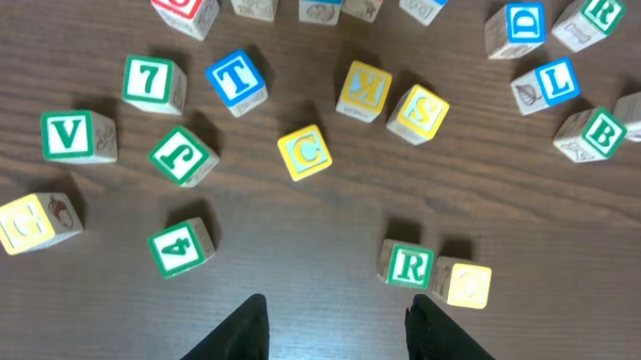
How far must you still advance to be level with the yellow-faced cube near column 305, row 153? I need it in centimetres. 15.2
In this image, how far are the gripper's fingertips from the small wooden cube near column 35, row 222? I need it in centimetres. 22.3
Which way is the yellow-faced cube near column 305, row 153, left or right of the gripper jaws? left
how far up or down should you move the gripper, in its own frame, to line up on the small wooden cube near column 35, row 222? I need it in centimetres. down by 4.0
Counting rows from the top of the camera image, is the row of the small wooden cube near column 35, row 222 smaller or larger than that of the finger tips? smaller
